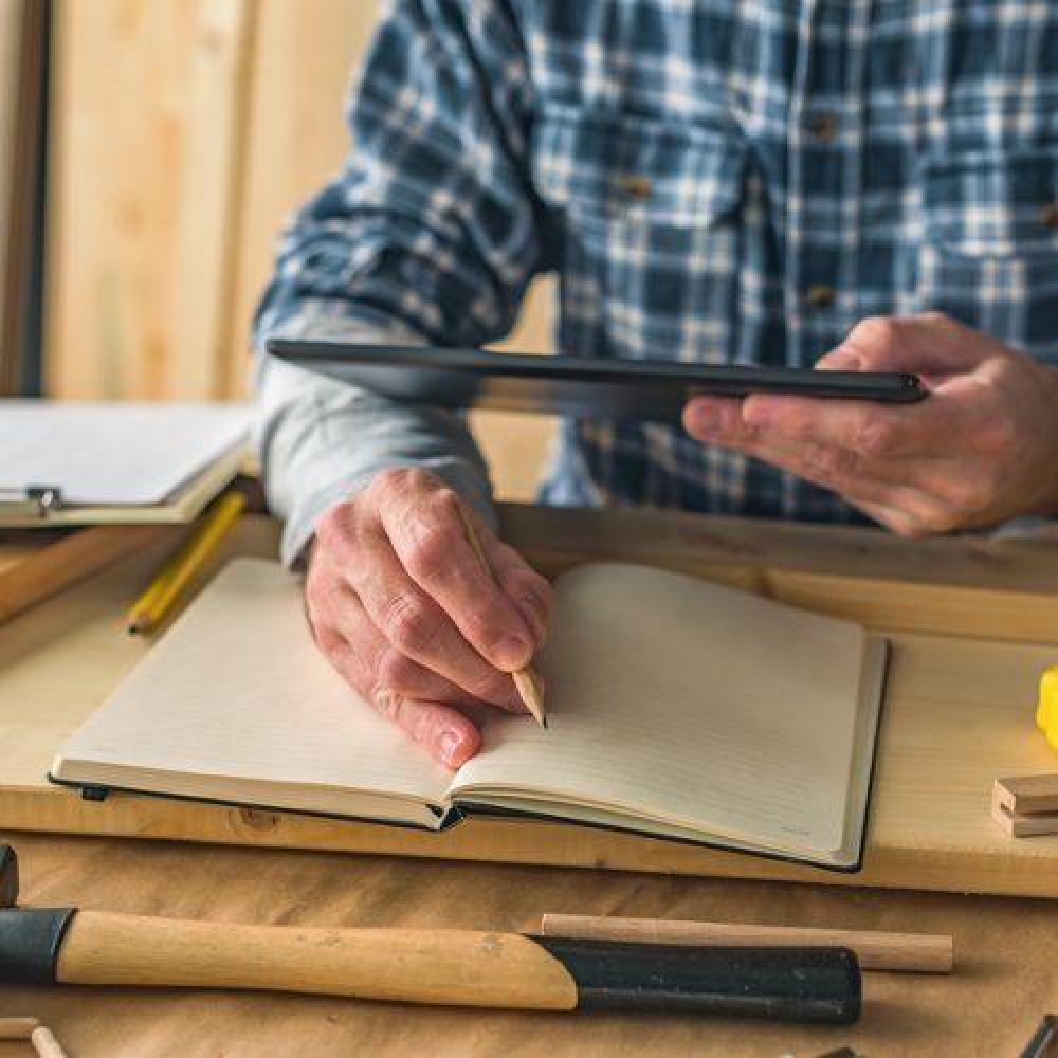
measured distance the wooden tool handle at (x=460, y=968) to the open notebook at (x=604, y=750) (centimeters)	11.5
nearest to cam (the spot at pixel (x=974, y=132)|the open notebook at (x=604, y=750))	open notebook at (x=604, y=750)
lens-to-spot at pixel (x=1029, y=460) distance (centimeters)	103.1
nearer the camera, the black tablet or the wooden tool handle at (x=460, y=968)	wooden tool handle
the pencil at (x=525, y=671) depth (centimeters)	87.0
